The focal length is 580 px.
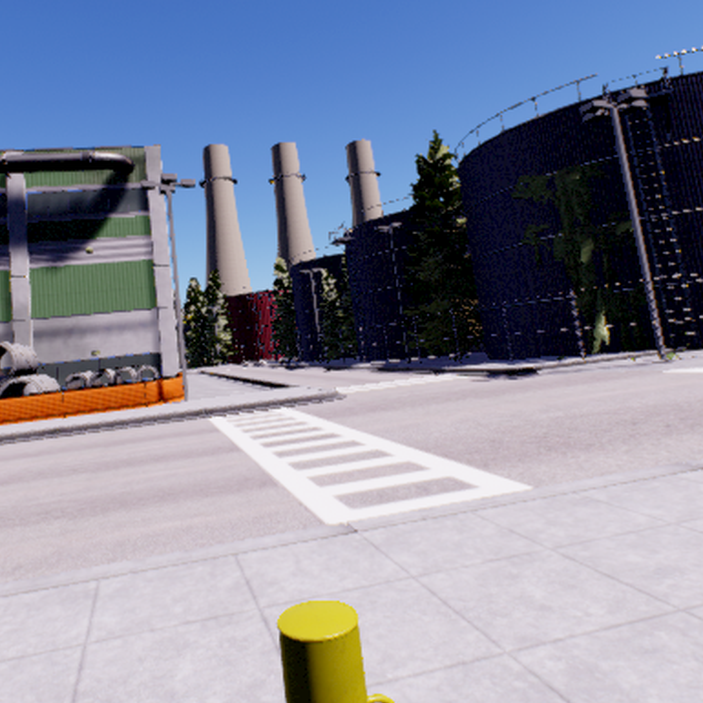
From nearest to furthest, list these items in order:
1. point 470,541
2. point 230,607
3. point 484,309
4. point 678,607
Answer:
point 678,607 < point 230,607 < point 470,541 < point 484,309

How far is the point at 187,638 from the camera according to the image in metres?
4.25

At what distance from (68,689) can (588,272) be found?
29.5 m

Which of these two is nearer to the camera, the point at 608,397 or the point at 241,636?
the point at 241,636

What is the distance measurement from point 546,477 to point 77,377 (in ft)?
85.5

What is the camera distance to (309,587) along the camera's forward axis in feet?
16.4

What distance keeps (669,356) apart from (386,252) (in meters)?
28.9

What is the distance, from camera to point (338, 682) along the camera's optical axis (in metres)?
1.58

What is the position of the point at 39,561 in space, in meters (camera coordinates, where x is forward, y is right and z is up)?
(6.82, -3.70, -2.44)

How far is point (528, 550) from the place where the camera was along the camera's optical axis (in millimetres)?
5509

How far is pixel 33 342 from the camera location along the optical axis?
3092 cm

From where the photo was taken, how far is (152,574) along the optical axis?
215 inches

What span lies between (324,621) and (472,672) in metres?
2.45

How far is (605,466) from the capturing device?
30.6 feet

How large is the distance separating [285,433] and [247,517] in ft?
23.6

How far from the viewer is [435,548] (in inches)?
224

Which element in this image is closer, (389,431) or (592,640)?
(592,640)

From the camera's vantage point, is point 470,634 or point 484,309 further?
point 484,309

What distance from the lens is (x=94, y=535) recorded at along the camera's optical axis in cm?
768

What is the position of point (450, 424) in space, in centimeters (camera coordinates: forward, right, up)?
(1438, 215, -156)

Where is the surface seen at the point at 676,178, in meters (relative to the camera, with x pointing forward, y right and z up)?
(27.81, 14.34, 8.01)

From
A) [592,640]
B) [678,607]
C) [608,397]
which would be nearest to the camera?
[592,640]

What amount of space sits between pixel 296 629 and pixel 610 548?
4507 mm
